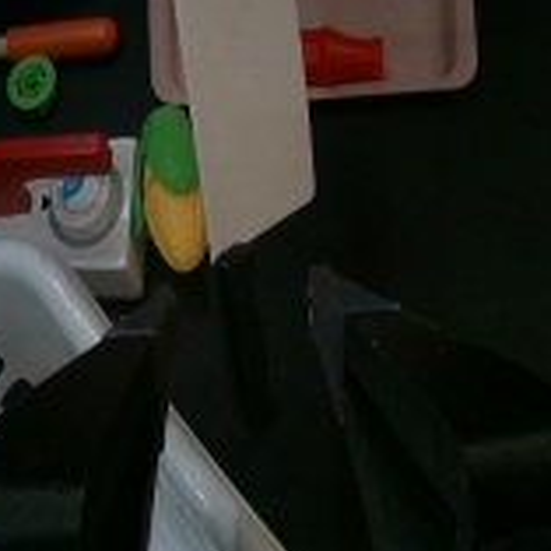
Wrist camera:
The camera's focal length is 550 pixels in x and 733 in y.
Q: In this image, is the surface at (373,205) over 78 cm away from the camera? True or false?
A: false
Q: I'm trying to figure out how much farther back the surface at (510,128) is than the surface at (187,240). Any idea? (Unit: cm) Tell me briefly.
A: I'd say 5 cm.
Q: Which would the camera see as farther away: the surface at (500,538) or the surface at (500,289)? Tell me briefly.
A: It's the surface at (500,289).
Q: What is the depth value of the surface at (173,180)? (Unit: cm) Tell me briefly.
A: 31 cm or so.
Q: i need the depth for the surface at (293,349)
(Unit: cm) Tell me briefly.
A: Looks like 32 cm.
